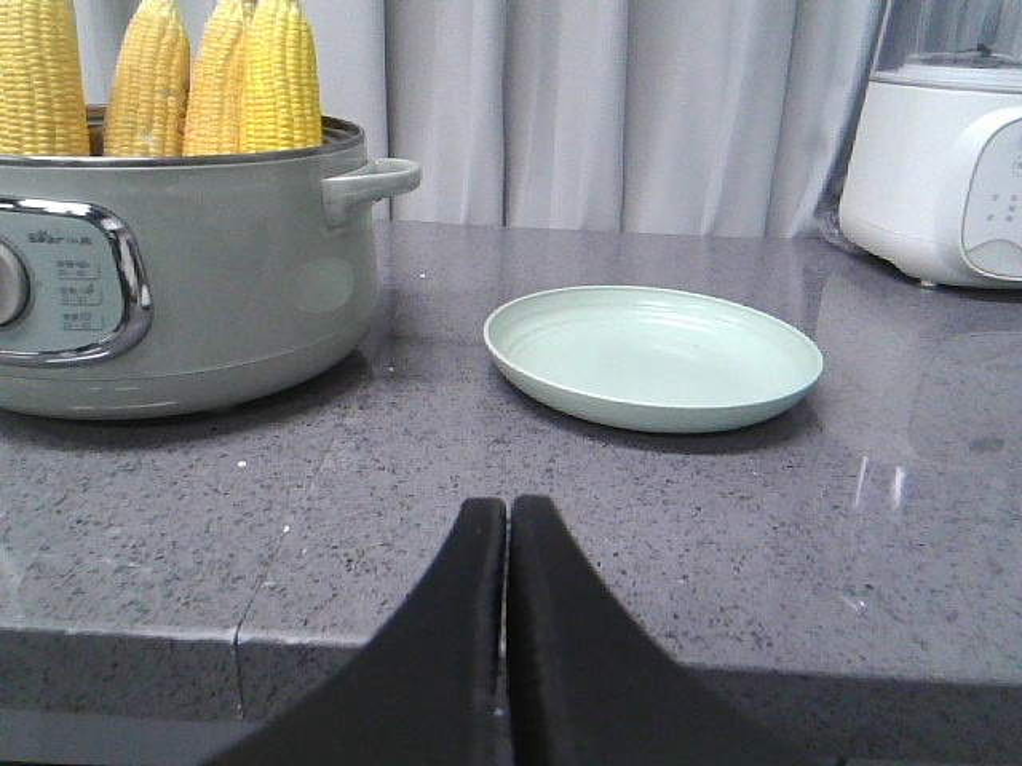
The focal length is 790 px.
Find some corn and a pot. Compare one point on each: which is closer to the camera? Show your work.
Corn: pixel (147, 107), depth ~ 48.9 cm
Pot: pixel (171, 286), depth ~ 35.9 cm
Comparison: 35.9 < 48.9
Closer: pot
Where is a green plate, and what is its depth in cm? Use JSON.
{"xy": [658, 359], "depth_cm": 50.7}
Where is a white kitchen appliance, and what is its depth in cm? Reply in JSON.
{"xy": [931, 198], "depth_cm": 66.2}
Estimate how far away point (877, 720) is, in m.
0.277
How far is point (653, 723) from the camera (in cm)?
6.5
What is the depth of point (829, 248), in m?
0.825
